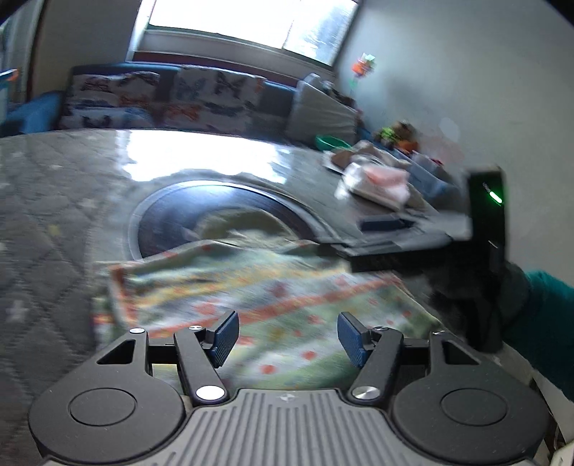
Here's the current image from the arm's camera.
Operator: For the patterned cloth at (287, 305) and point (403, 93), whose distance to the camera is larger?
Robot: point (403, 93)
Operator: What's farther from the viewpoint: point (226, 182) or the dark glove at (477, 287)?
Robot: point (226, 182)
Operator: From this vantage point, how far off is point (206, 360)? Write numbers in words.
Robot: seven centimetres
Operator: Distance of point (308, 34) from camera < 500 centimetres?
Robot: yes
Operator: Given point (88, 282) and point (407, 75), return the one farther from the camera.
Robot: point (407, 75)
